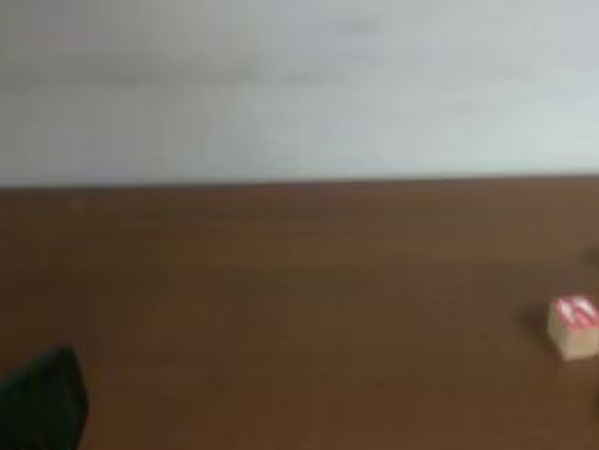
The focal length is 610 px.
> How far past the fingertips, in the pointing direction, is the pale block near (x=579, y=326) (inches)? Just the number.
10.4
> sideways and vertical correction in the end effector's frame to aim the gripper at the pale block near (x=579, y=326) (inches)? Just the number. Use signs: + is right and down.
(5.5, 8.8)
